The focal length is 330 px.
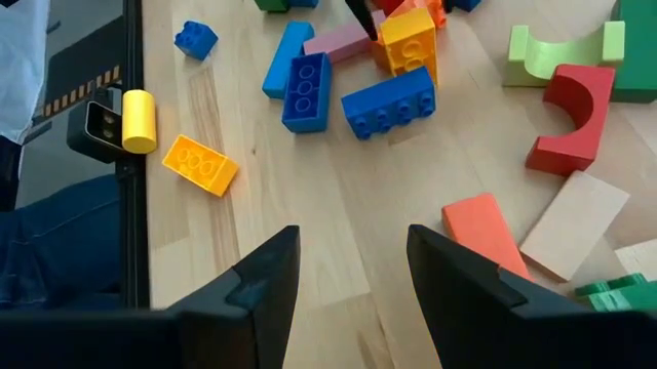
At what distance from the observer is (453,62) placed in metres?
0.262

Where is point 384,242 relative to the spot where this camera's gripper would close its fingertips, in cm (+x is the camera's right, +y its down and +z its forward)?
(2.8, 2.1, 12.5)

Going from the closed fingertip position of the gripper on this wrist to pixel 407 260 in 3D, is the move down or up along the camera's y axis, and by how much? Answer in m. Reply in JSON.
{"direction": "down", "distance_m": 0.032}

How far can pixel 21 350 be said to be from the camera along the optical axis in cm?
3.6

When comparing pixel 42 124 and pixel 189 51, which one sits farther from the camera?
pixel 42 124

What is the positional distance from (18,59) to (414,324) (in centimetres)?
238.0

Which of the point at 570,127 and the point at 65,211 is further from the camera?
the point at 65,211

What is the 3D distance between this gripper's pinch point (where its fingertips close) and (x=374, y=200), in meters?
0.140

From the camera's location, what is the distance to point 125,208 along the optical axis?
0.326m

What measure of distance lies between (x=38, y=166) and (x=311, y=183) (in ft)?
6.335

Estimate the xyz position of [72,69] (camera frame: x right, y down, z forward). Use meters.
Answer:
(-1.470, -0.666, 1.879)

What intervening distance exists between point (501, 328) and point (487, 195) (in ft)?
0.476

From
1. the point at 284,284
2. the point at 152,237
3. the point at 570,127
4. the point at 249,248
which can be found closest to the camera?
the point at 284,284

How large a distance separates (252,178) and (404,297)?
15.9cm

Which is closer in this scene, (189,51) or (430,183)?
(430,183)

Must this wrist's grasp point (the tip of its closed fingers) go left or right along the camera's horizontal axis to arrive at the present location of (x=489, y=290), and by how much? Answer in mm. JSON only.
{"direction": "right", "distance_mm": 21}

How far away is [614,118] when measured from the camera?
211mm

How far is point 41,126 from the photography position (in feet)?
5.631

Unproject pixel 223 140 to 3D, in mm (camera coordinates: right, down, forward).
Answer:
(-102, -43, 317)

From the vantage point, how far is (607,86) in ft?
0.628

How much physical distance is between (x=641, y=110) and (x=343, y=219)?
0.204 metres

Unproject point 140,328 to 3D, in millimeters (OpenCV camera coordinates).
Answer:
(-20, 15, 35)

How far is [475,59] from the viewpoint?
0.256 meters

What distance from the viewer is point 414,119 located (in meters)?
0.256

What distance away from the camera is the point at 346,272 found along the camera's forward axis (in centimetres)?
23.6

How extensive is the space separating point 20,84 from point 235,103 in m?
2.064

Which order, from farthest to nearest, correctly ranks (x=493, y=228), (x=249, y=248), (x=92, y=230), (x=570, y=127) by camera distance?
(x=92, y=230) → (x=249, y=248) → (x=570, y=127) → (x=493, y=228)
